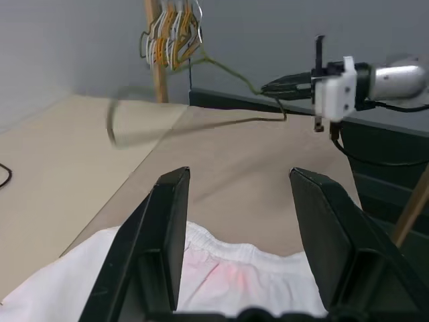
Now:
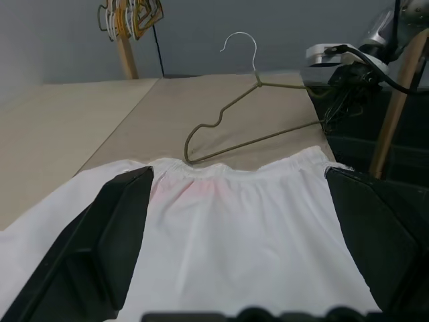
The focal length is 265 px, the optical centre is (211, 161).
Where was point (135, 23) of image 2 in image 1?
[174, 54]
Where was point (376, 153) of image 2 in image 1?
[402, 212]
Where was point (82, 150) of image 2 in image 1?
[104, 188]
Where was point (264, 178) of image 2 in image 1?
[296, 272]
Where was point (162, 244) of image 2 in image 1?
out of view
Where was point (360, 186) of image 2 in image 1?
on the gripper
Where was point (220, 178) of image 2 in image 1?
[249, 266]
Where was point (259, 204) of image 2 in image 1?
[288, 306]
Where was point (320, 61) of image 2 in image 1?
moved
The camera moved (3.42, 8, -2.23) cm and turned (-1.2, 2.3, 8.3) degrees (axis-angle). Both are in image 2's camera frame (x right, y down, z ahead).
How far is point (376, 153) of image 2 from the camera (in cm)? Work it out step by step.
Match in image 1: (402, 212)
Lens distortion: too large to triangulate
Depth by eye ≈ 82.2 cm
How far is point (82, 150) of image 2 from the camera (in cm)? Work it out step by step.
Match in image 1: (104, 188)
Lens distortion: small
Corrected for the turn = (104, 188) rotated by (1.2, -2.3, -8.3) degrees = (96, 199)
Disparity in y = 199 - 150 = 49 px
Pixels from centre = 199 - 161 = 38 px
Depth = (focal length * move down - pixels from centre * move ahead) / disparity = (265 * 8 - 38 * (-2.23)) / 49 = (2120 - (-84.74)) / 49 = 2204.74 / 49 = 45.0 cm
